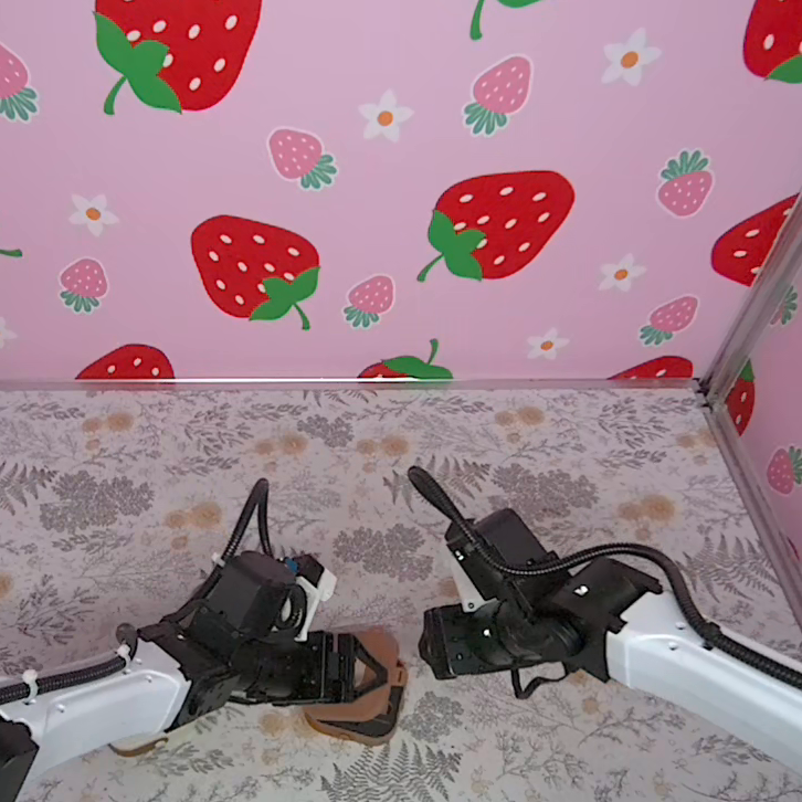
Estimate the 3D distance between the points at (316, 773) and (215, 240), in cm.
68.0
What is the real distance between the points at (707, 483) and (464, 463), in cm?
33.6
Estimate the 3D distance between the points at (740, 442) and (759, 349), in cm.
14.1
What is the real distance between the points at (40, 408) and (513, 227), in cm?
71.9
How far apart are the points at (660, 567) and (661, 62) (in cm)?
62.2
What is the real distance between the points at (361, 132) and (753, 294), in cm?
61.3
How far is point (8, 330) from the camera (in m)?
1.190
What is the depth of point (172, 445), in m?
1.166
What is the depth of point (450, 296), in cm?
114.4
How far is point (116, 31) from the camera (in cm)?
87.4
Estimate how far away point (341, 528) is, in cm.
107.1
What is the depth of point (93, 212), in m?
1.046
